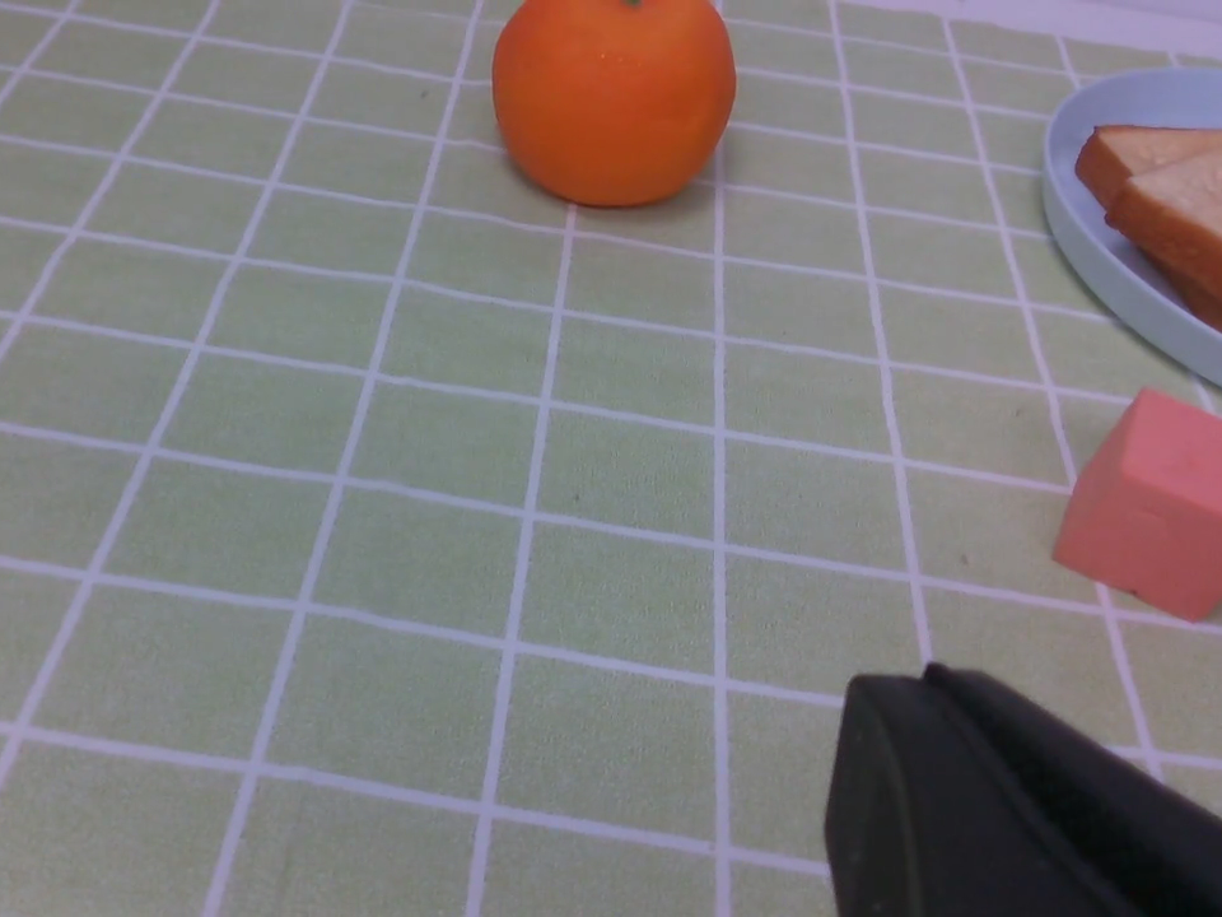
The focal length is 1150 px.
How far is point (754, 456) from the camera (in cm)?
30.7
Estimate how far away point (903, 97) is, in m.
0.438
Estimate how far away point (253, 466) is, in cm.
28.8
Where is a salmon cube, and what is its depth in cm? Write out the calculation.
Pixel: (1167, 502)
Edge pixels: (1138, 597), (1219, 417)
Apparent span = √((1219 - 1138)² + (597 - 417)²) = 197 px
True span ≈ 4.8 cm
Depth = focal length × true span / apparent span = 1150 × 4.8 / 197 = 28.0 cm
